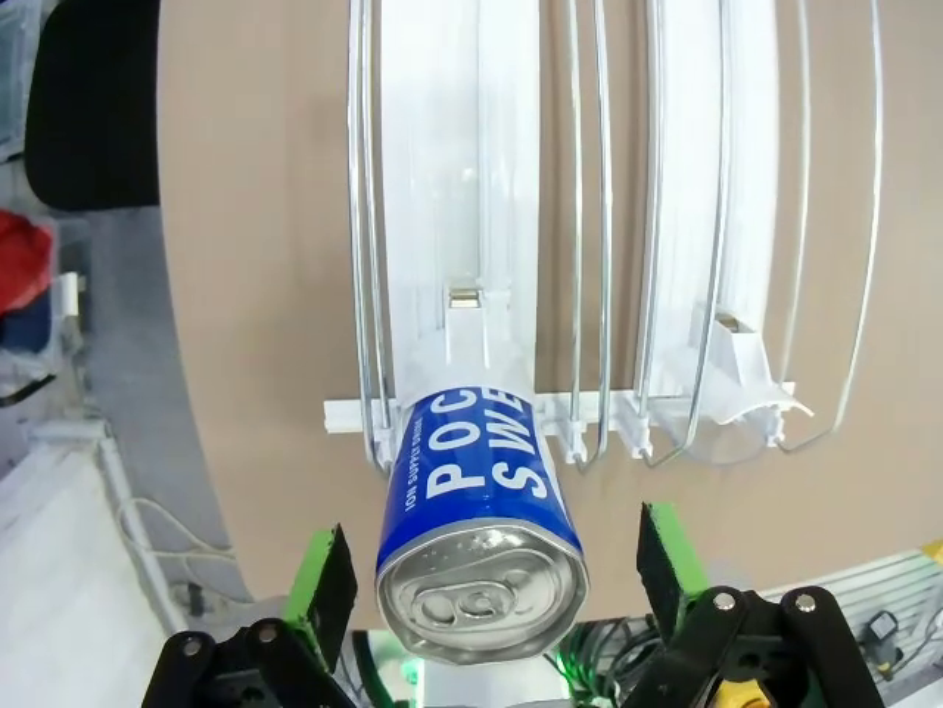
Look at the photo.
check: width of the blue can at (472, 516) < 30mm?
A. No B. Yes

A. No

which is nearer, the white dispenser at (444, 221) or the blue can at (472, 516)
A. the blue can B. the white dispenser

A. the blue can

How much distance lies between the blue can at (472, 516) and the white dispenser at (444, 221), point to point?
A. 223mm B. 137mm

B. 137mm

